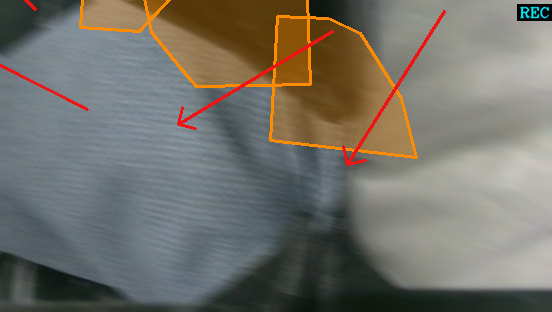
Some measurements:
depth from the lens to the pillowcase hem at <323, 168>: 133 mm
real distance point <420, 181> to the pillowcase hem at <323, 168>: 28 mm
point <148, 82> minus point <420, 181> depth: 42 mm
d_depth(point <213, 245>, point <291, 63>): 50 mm
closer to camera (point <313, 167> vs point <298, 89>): Point <298, 89>
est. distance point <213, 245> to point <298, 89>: 65 mm
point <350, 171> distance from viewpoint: 133 mm
